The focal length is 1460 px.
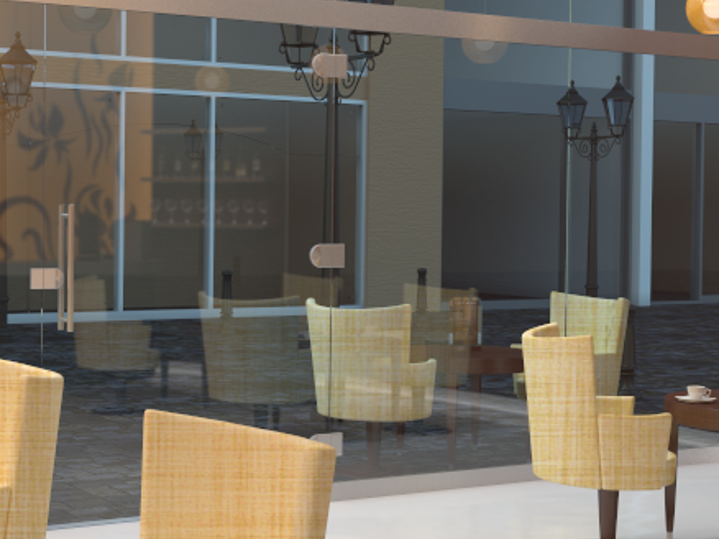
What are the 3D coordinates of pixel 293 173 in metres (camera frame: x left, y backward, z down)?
(0.35, -7.55, -0.50)

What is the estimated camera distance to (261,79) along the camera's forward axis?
7420 millimetres

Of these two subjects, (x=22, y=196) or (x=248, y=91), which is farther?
(x=248, y=91)

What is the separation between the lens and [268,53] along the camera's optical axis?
7438 millimetres

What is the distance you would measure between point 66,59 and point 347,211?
1.77m

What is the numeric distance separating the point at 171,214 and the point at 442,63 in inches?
73.5

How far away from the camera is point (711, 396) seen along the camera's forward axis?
7.12m

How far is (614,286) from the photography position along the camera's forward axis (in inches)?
349

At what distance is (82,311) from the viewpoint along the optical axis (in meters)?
6.90

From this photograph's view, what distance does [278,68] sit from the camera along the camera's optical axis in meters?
7.48

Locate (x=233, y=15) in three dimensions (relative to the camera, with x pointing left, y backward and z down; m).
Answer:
(0.63, -7.30, -1.28)

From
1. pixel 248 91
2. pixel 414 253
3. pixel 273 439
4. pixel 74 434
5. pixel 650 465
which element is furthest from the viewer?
pixel 414 253

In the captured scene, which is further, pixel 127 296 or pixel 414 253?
pixel 414 253

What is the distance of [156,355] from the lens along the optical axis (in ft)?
23.4

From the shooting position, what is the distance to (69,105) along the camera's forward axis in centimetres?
682

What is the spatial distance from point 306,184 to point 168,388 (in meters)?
1.30

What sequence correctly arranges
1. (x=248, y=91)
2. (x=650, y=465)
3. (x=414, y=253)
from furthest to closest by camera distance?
(x=414, y=253), (x=248, y=91), (x=650, y=465)

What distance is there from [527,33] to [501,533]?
2.91 metres

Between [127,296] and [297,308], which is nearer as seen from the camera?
[127,296]

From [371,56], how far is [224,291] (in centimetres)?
153

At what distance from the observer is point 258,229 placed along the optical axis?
7.45m

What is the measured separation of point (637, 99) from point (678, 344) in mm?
1526

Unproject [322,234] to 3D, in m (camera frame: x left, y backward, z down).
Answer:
(0.20, -7.67, -0.19)
